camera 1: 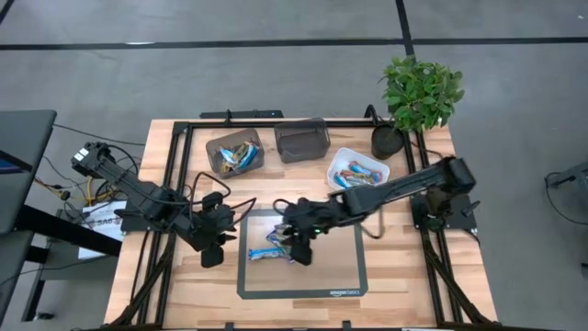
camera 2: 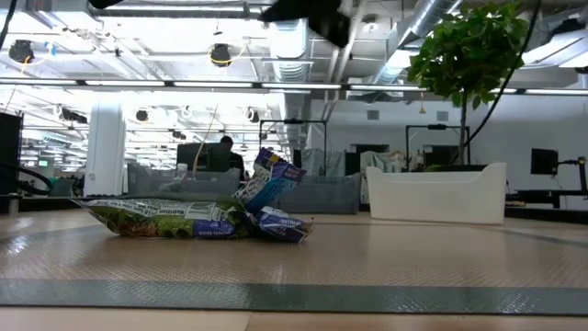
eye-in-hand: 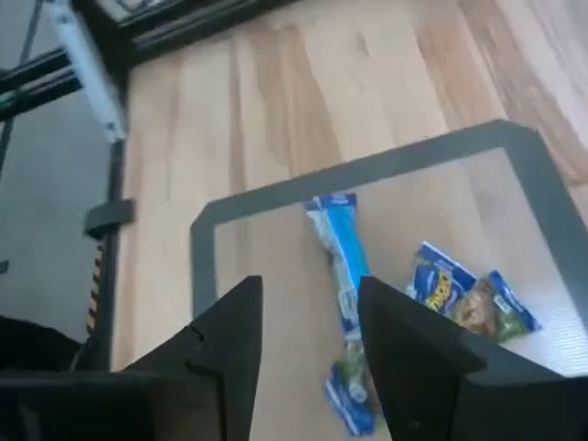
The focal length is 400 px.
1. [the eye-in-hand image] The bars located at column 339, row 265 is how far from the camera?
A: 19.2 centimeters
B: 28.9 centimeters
B
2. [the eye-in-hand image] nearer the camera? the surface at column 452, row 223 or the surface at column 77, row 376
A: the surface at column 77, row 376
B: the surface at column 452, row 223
A
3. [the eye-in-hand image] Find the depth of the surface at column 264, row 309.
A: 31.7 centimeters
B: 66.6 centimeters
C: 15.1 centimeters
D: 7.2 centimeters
A
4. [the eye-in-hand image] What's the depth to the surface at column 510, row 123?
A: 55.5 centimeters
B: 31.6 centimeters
B
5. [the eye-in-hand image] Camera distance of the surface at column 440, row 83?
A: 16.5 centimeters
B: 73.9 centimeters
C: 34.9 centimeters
C
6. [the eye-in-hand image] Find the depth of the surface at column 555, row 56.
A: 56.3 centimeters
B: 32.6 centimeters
B
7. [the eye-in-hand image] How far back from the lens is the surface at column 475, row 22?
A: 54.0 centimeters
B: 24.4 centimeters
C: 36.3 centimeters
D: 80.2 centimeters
C
